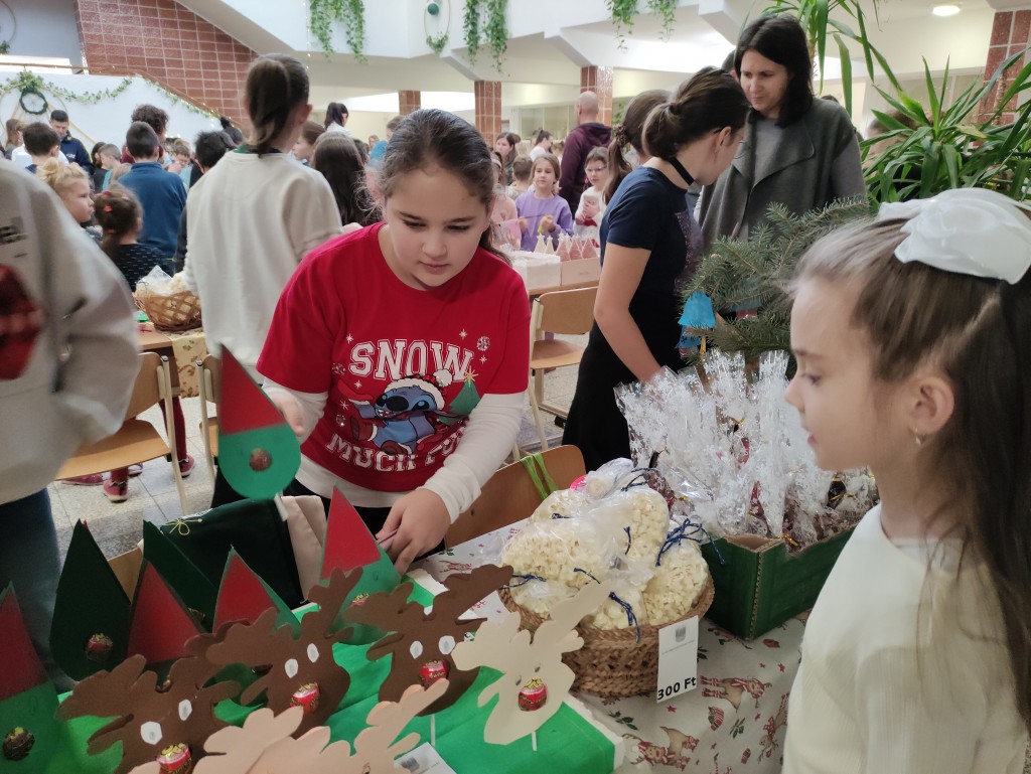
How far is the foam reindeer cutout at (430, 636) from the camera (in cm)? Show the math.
Edge pixels: (509, 568), (379, 701)
Real span: about 21.2 cm
Apparent span = sqrt((509 - 379)^2 + (701 - 568)^2) = 186 px
Focal length: about 700 px
Depth = focal length * real span / apparent span = 700 * 21.2 / 186 = 79.8 cm
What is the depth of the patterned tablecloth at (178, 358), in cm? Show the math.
Edge pixels: (182, 332), (182, 398)
Real span: about 25.8 cm
Apparent span = 398 - 332 = 66 px
Depth = focal length * real span / apparent span = 700 * 25.8 / 66 = 273.6 cm
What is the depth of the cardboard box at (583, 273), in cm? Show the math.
Edge pixels: (561, 270), (600, 270)
Real span: about 23.1 cm
Apparent span = 600 - 561 = 39 px
Depth = focal length * real span / apparent span = 700 * 23.1 / 39 = 414.6 cm
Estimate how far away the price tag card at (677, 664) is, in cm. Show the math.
Edge pixels: (678, 621), (676, 696)
Real span: about 9.3 cm
Apparent span = sqrt((678 - 676)^2 + (696 - 621)^2) = 75 px
Depth = focal length * real span / apparent span = 700 * 9.3 / 75 = 86.8 cm
